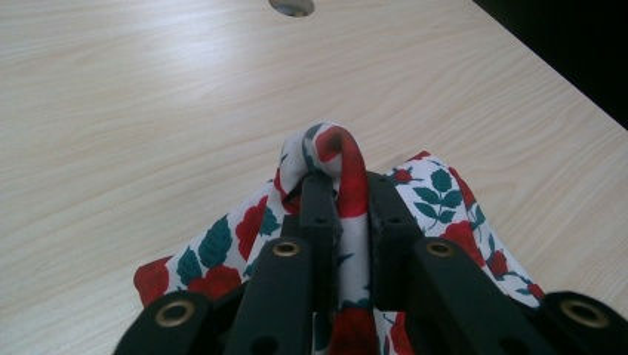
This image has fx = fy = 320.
How far is point x=144, y=89 from me, looking through this camera (cm)? No need to be exact. -> about 25 cm
Which is further into the scene, point x=110, y=203 or point x=351, y=269? -> point x=110, y=203
Compute the depth of point x=77, y=203 in camera coordinates. Answer in cm. No need to be exact. -> about 19 cm
